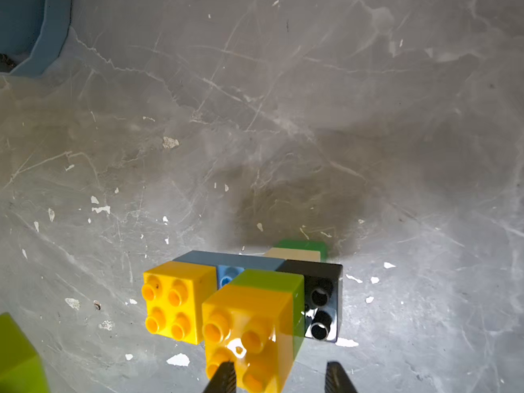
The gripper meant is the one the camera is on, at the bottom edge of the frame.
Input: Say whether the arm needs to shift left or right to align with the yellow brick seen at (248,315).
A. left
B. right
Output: A
